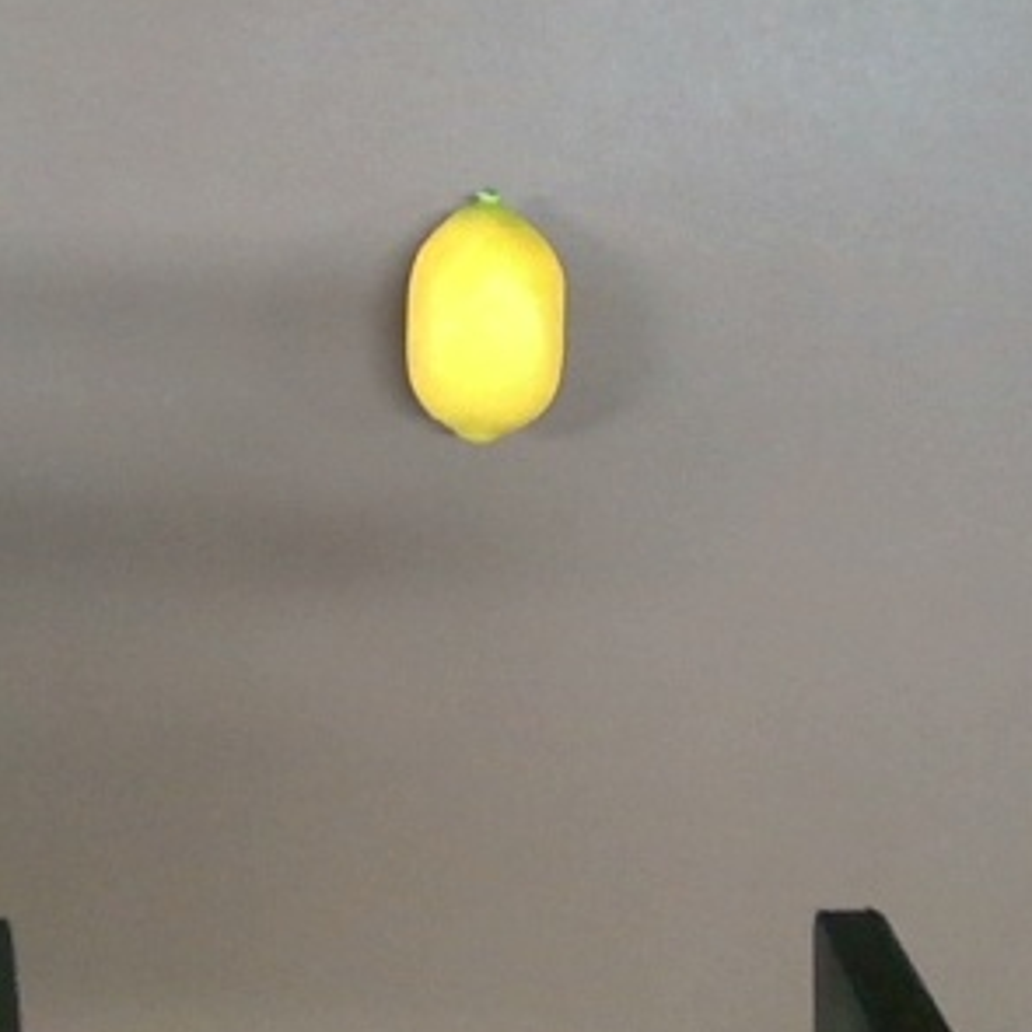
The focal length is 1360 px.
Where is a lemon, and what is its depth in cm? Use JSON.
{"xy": [488, 274], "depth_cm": 48.2}
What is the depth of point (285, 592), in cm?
56.7
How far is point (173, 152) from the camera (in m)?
0.530
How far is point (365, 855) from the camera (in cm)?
59.1
